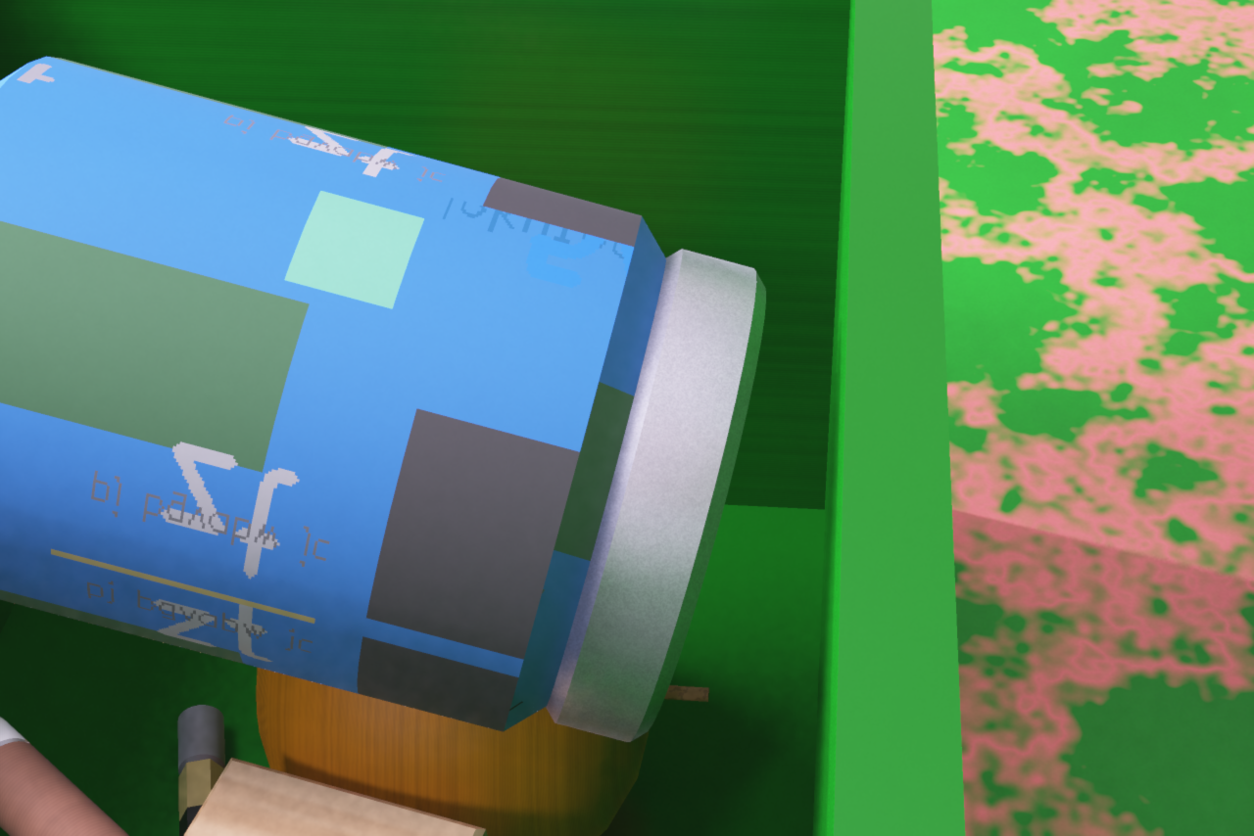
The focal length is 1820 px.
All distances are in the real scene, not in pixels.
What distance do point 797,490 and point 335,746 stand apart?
15.1 cm

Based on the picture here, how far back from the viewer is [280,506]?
23.3cm

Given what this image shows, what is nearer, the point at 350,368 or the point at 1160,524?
the point at 350,368

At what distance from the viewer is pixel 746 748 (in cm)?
36.9

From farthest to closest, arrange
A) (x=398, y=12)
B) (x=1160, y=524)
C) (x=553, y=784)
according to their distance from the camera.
(x=1160, y=524) → (x=398, y=12) → (x=553, y=784)

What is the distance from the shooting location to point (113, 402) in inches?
9.08

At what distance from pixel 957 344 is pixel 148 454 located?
28.2 centimetres

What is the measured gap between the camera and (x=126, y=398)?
0.230m

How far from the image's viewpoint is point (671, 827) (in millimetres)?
355

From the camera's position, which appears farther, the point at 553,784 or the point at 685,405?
the point at 553,784

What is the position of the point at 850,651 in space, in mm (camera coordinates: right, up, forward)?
(20, -21, 165)

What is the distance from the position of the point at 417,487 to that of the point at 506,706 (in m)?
0.036

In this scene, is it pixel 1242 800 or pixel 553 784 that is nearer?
pixel 553 784

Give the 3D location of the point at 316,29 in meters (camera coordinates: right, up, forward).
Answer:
(-0.060, 0.075, 0.354)

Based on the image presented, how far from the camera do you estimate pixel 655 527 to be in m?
0.235

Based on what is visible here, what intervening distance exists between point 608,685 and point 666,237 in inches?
5.92

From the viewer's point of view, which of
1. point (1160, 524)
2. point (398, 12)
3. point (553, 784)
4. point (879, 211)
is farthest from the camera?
point (1160, 524)

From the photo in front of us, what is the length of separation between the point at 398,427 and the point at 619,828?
149mm

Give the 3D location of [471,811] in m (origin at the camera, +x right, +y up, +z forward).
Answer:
(-0.026, -0.065, 0.300)

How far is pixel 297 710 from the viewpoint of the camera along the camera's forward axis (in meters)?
0.305

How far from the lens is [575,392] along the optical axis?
23.3cm

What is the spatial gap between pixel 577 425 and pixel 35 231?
73 millimetres

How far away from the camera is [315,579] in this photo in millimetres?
237
